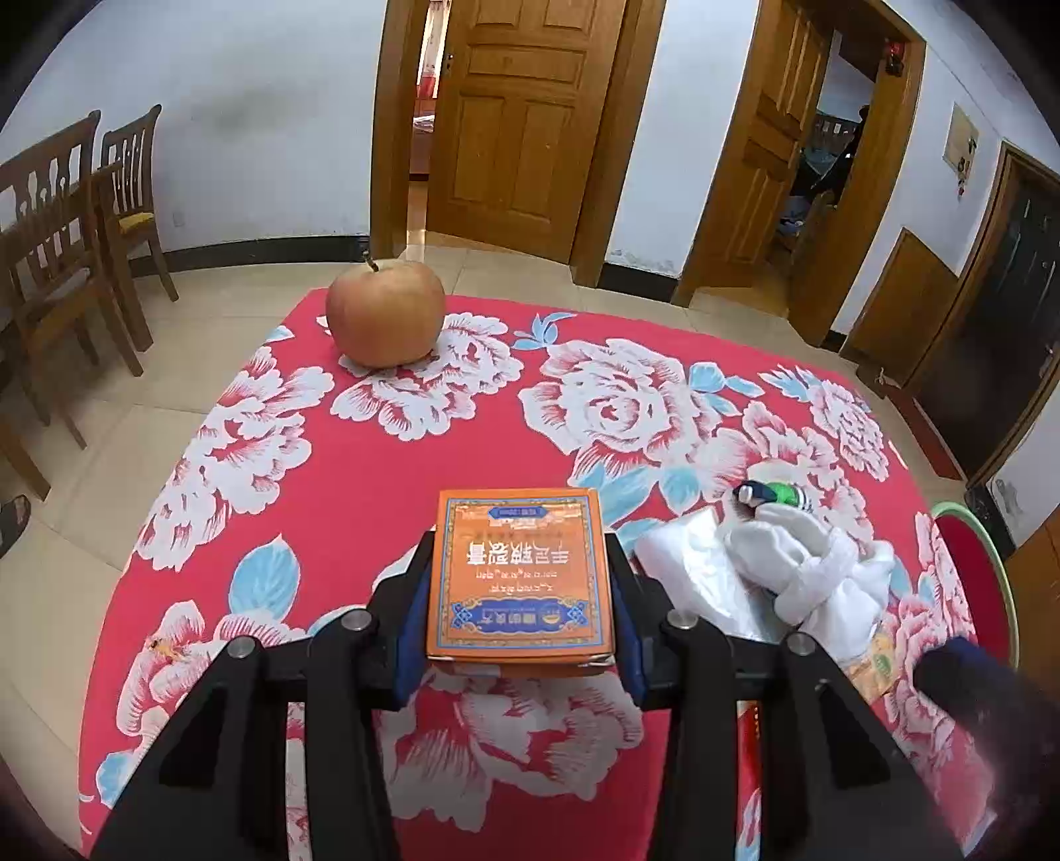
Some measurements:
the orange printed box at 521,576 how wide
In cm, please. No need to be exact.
Close to 4 centimeters.
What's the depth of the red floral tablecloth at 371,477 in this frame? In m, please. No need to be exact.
Around 0.18 meters.
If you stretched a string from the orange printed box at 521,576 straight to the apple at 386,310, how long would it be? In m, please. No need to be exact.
0.16 meters or so.
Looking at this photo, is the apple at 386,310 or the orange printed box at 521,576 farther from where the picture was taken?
I think the apple.
